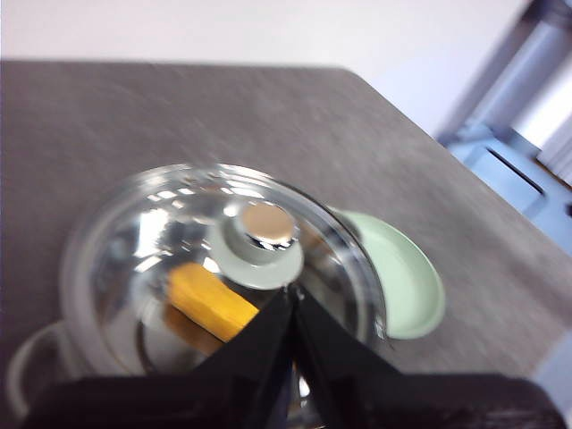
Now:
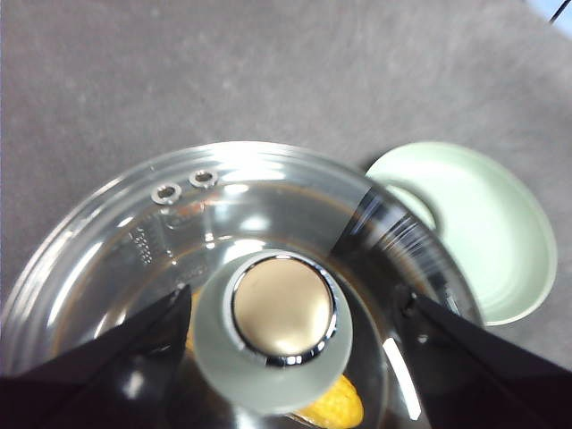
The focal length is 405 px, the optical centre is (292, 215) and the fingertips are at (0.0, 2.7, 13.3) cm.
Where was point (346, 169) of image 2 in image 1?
[305, 195]
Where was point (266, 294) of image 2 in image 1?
[259, 218]
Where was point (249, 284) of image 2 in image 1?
[251, 212]
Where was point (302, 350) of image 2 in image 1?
[273, 243]
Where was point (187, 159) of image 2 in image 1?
[203, 168]
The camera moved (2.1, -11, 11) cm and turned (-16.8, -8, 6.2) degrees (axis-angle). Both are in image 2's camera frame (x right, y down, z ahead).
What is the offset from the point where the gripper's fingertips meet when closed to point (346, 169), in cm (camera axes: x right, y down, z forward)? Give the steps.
Same point in image 1: (305, 195)
Lens distortion: small
With the camera's turn undone = (305, 195) rotated by (16.8, 8, -6.2) degrees = (356, 65)
Disparity in y = 65 − 169 = -104 px
Pixels from centre = 65 − 215 = -150 px
Depth = (focal length × move down − pixels from centre × move ahead) ÷ disparity = (405 × (-11) − (-150) × 11) ÷ (-104) = (-4455 − (-1650)) ÷ (-104) = -2805 ÷ (-104) = 27.0 cm
Right of the camera = (x − centre x) × depth ÷ focal length = (346 − 292) × 27.0 ÷ 405 = 3.6 cm
Down from the camera = (y − centre y) × depth ÷ focal length = (169 − 215) × 27.0 ÷ 405 = -3.1 cm
Offset = (right, down, depth) − fingertips = (3.6, -3.1, 27.0) − (0.0, 2.7, 13.3) = (3.6, -5.8, 13.7) cm
Between the fingers? no
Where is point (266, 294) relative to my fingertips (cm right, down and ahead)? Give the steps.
Same point in image 1: (259, 218)
Lens distortion: small
With the camera's turn undone = (259, 218) rotated by (16.8, 8, -6.2) degrees = (310, 97)
Disparity in y = 97 − 294 = -197 px
Pixels from centre = 97 − 215 = -118 px
Depth = (focal length × move down − pixels from centre × move ahead) ÷ disparity = (405 × (-11) − (-118) × 11) ÷ (-197) = (-4455 − (-1298)) ÷ (-197) = -3157 ÷ (-197) = 16.0 cm
Right of the camera = (x − centre x) × depth ÷ focal length = (266 − 292) × 16.0 ÷ 405 = -1.0 cm
Down from the camera = (y − centre y) × depth ÷ focal length = (294 − 215) × 16.0 ÷ 405 = 3.1 cm
Offset = (right, down, depth) − fingertips = (-1.0, 3.1, 16.0) − (0.0, 2.7, 13.3) = (-1.0, 0.4, 2.7) cm
Between the fingers? no
